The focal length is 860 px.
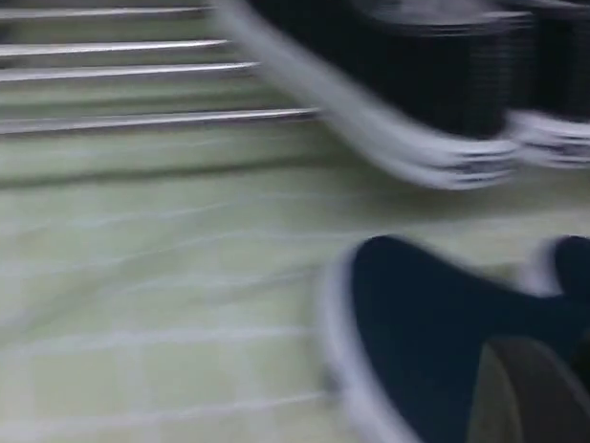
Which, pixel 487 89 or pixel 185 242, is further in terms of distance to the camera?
pixel 185 242

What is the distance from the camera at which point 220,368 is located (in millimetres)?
388

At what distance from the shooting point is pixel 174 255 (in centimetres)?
45.3

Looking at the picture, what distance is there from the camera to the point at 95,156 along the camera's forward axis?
1.747 ft

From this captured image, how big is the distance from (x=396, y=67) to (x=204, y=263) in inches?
5.52

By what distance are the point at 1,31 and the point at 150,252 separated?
274 mm

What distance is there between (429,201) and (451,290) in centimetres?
13.5

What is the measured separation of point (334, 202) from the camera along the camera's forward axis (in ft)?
1.706

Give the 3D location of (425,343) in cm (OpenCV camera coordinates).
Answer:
(5.5, 5.2, 37.6)

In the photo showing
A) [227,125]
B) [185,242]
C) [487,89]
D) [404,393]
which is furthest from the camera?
[227,125]

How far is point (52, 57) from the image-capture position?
2.004 feet

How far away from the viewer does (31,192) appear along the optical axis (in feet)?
1.602

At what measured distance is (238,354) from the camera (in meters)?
0.397

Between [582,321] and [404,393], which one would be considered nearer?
[404,393]

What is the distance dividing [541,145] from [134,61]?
13.54 inches

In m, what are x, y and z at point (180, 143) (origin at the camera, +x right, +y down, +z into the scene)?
(-0.075, -0.051, 0.557)

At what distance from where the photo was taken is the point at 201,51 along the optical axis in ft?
2.178

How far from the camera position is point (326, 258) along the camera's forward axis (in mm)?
470

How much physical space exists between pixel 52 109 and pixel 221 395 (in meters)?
0.280

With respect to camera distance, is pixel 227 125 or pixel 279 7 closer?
pixel 279 7

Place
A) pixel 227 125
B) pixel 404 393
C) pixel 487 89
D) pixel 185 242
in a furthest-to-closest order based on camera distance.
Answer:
1. pixel 227 125
2. pixel 185 242
3. pixel 487 89
4. pixel 404 393

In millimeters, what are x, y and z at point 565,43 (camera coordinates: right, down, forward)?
(127, -84, 419)

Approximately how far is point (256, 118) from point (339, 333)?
0.245 metres
